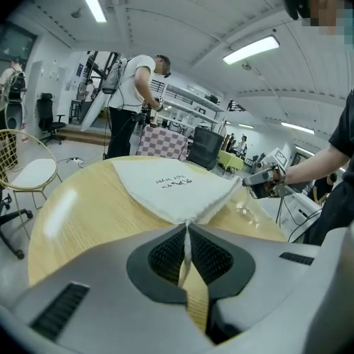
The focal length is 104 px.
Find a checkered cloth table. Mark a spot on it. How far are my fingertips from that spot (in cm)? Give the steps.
Where the fingertips would meet: pixel (192, 222), depth ≈ 11.0 cm
Checkered cloth table: pixel (163, 143), depth ≈ 142.5 cm
Ahead = object depth − fingertip depth = 142.5 − 11.0 = 131.5 cm
Right of the fingertips ≈ -31.3 cm
Down from the fingertips ≈ -48.9 cm
Distance = √(ahead² + right² + down²) = √(131.5² + (-31.3)² + (-48.9)²) = 143.7 cm
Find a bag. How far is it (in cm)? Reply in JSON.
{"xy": [170, 186], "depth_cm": 26.4}
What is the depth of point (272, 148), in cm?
446.8
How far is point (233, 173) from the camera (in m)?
3.871
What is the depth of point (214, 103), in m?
2.709
